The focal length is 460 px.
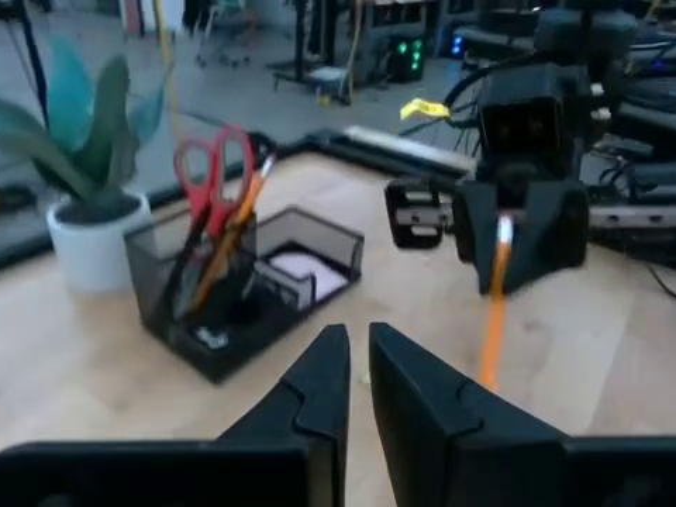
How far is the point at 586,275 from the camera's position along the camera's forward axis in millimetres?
539

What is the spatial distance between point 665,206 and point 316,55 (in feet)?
15.87

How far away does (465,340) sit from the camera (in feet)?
1.42

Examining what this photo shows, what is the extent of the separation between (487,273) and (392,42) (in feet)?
16.74

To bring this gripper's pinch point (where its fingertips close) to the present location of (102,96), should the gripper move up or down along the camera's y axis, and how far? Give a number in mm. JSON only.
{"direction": "up", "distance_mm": 140}

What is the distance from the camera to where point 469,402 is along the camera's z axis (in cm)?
6.7

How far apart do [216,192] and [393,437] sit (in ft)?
1.11

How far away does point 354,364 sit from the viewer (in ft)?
1.30

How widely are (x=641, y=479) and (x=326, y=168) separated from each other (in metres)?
0.74

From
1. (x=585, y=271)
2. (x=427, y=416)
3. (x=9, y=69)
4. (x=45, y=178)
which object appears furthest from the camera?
(x=9, y=69)

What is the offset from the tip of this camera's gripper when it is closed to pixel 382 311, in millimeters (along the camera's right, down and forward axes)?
(40, 38, 350)

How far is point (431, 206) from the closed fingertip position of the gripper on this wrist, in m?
0.23

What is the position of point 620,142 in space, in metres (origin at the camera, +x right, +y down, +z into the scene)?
(0.578, -0.227, 0.965)

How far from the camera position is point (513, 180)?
11.43 inches

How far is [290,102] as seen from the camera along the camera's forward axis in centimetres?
414.4

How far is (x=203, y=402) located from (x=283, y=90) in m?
4.47

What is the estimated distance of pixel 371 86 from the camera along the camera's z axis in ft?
15.66

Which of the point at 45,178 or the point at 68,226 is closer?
the point at 45,178

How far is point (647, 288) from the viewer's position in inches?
20.65

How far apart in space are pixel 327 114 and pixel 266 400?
3965 millimetres

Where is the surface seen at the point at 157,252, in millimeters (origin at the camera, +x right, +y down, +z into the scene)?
(-153, -1, 375)

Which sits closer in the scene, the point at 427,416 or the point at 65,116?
the point at 427,416

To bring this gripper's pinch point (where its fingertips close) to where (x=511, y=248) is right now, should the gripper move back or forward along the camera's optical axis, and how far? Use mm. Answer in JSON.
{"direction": "forward", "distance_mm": 145}

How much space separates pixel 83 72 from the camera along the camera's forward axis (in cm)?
44.3

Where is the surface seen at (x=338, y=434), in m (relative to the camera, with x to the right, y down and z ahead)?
(0.000, 0.025, 0.062)

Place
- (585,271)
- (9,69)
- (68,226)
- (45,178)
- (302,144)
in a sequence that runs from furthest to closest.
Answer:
(9,69), (302,144), (585,271), (68,226), (45,178)
